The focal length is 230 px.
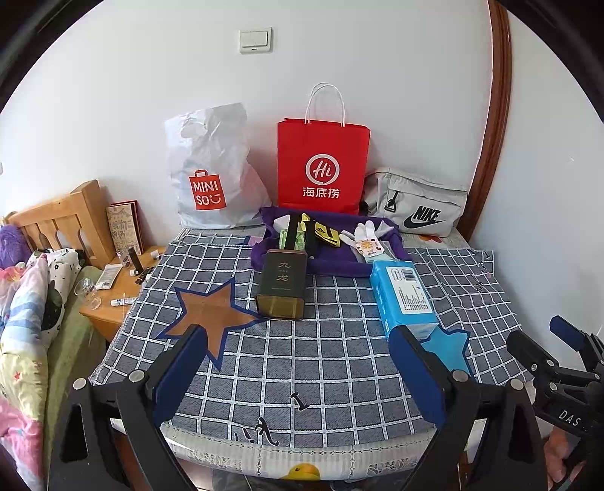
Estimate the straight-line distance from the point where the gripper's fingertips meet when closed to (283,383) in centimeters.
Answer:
22.8

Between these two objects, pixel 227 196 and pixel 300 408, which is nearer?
pixel 300 408

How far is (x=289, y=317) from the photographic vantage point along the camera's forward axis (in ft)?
1.305

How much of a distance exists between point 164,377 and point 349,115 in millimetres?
701

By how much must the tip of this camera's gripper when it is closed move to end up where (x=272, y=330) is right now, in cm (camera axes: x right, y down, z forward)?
(-4.3, 8.0, 24.9)

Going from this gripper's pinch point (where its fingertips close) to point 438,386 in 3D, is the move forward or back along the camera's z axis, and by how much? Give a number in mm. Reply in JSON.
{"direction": "back", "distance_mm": 68}

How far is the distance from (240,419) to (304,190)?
53.2 cm

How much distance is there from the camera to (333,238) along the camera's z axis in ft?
1.796

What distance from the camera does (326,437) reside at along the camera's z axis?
243 millimetres

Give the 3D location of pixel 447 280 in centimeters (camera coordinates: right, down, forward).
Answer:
(37.4, 4.4, 49.4)

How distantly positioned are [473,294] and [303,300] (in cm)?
43.1

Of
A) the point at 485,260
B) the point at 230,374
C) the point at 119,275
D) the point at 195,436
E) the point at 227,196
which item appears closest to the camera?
the point at 195,436

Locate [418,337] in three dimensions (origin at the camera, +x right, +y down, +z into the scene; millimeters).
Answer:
(216, 136, 364)

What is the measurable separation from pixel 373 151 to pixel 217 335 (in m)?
0.645

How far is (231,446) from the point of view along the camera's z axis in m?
0.229

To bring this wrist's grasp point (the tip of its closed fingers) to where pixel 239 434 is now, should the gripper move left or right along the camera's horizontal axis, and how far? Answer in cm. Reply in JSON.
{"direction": "left", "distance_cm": 7.9}

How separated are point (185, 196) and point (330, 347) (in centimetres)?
48.6

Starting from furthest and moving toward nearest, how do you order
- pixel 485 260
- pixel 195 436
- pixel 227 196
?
pixel 485 260 > pixel 227 196 > pixel 195 436

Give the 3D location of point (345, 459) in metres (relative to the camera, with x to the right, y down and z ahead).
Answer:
(0.063, 0.262, 0.220)

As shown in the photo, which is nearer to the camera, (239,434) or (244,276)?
(239,434)

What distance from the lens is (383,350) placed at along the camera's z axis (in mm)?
352

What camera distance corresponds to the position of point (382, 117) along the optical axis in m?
0.555

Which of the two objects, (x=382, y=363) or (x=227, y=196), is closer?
(x=382, y=363)

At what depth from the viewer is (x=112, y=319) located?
1.765ft

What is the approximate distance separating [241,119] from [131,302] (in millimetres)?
614

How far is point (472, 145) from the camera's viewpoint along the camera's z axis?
0.571m

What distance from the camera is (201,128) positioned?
396 mm
